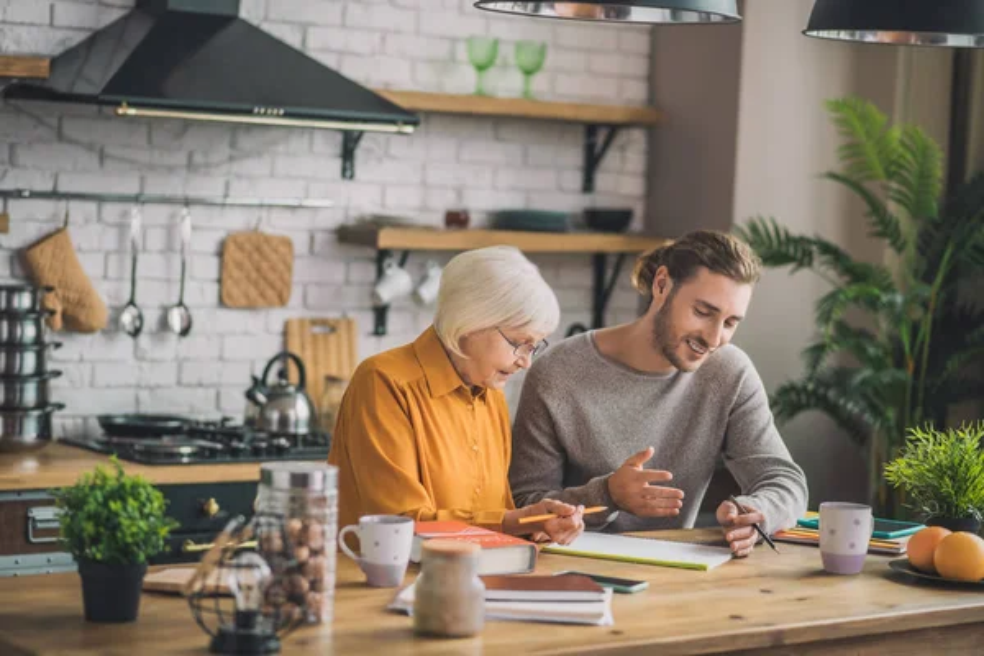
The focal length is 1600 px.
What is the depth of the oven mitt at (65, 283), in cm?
465.4
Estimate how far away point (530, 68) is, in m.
5.270
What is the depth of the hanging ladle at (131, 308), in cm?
477.3
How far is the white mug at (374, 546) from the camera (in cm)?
255.5
